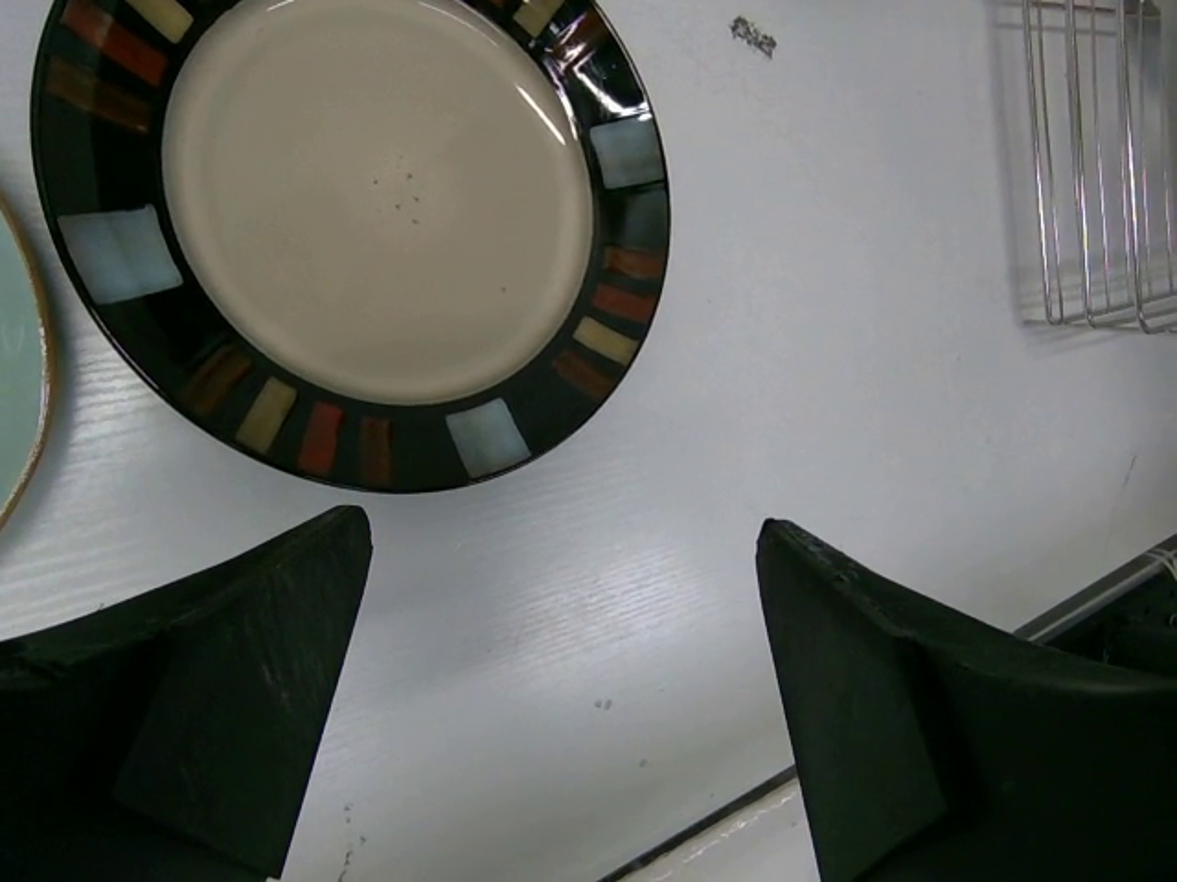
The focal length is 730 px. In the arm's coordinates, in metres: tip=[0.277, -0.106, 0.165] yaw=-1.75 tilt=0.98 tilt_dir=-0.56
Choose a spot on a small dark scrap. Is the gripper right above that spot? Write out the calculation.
Small dark scrap: at (745, 32)
Spot straight below the gripper: (403, 493)
Offset right in the picture ≈ 0.172 m
Offset up in the picture ≈ 0.224 m
Picture right, in the arm's axes = (cos(yaw), sin(yaw)) = (cos(-1.75), sin(-1.75)) = (-0.178, -0.984)
Picture up, in the arm's axes = (-sin(yaw), cos(yaw)) = (0.984, -0.178)
Move = offset right × picture right + offset up × picture up = 0.172 × (-0.178, -0.984) + 0.224 × (0.984, -0.178) = (0.190, -0.209) m
Target = tip + move = (0.277, -0.106) + (0.190, -0.209) = (0.467, -0.315) m
Length of the move = √(0.190² + (-0.209)²) = 0.282 m
Lined up (within 0.02 m)? 0.282 ≥ 0.02, so no
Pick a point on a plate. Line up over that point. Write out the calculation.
Plate: at (365, 228)
Spot straight below the gripper: (403, 493)
Offset right in the picture ≈ -0.013 m
Offset up in the picture ≈ 0.097 m
Picture right, in the arm's axes = (cos(yaw), sin(yaw)) = (cos(-1.75), sin(-1.75)) = (-0.178, -0.984)
Picture up, in the arm's axes = (-sin(yaw), cos(yaw)) = (0.984, -0.178)
Move = offset right × picture right + offset up × picture up = -0.013 × (-0.178, -0.984) + 0.097 × (0.984, -0.178) = (0.098, -0.004) m
Target = tip + move = (0.277, -0.106) + (0.098, -0.004) = (0.375, -0.110) m
Length of the move = √(0.098² + (-0.004)²) = 0.098 m
Lined up to begin with (within 0.02 m)? 0.098 ≥ 0.02, so no
